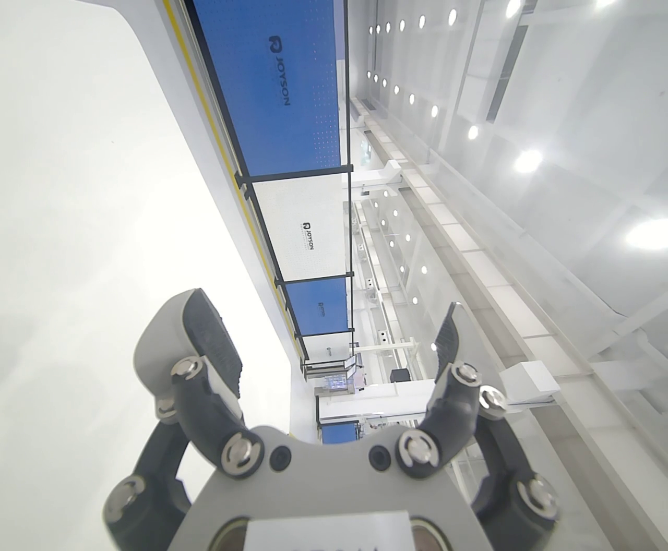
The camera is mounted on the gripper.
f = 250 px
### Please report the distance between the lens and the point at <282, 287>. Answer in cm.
approx. 299.6 centimeters

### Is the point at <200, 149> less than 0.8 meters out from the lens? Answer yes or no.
no

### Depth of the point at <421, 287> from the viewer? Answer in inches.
approx. 231.6 inches

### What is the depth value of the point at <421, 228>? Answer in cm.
approx. 590.0 centimeters

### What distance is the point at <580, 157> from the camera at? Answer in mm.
approx. 2919 millimeters

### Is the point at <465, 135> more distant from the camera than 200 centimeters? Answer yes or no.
yes

